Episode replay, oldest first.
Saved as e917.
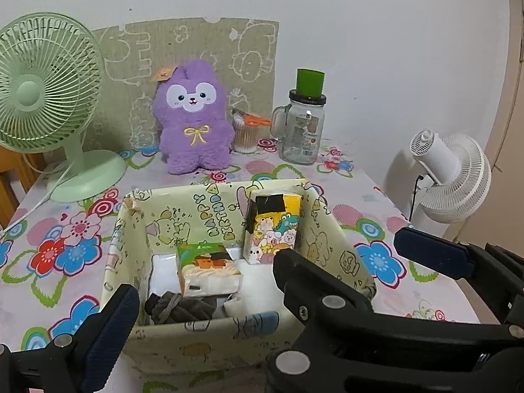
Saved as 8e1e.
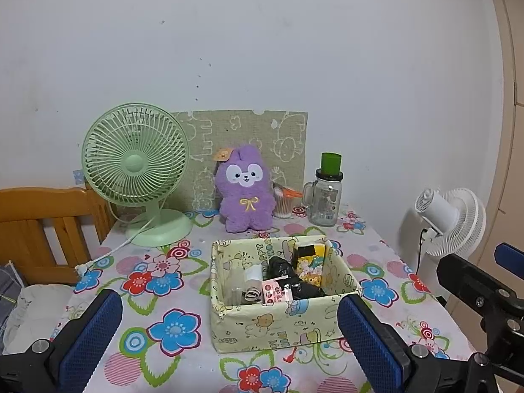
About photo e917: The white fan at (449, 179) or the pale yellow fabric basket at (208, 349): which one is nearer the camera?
pale yellow fabric basket
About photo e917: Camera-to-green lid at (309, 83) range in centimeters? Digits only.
40.5
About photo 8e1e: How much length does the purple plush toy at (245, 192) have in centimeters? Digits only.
21.9
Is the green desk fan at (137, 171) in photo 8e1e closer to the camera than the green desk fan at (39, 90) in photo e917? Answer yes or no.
no
